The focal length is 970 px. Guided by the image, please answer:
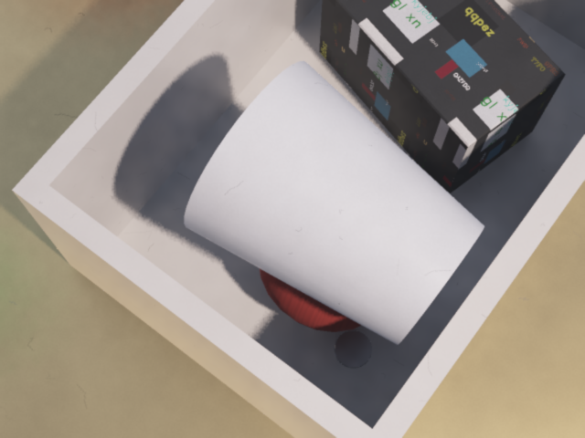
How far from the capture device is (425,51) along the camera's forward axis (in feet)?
1.649

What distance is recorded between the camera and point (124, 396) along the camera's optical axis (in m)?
0.522

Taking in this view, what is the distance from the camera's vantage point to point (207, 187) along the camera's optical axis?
0.395 meters

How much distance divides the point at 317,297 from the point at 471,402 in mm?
153

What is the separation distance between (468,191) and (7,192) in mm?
264

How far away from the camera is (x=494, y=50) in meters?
0.503

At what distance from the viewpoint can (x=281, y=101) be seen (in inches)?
15.50

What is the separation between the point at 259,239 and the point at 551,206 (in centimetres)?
13.2

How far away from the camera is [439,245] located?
39.0 cm

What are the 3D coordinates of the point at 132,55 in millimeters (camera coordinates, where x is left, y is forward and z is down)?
(97, 588, -99)

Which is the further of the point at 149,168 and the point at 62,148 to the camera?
the point at 149,168

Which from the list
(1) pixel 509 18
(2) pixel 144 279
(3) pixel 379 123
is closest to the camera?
(2) pixel 144 279

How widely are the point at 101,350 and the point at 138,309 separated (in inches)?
1.80

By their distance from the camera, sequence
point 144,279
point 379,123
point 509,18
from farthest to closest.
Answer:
point 379,123, point 509,18, point 144,279

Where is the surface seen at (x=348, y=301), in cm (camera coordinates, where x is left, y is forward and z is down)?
(-2.3, 40.2, 3.4)

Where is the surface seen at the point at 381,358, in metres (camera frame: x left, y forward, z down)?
(-0.048, 0.526, 0.075)

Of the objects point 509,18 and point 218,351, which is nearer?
point 218,351

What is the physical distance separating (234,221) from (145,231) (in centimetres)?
16.1

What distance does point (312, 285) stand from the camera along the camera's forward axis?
406mm

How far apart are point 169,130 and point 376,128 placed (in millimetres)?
142

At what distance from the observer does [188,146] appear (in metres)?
0.557

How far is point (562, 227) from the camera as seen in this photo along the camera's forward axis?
553mm

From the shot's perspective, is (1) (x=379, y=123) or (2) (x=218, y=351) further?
(1) (x=379, y=123)
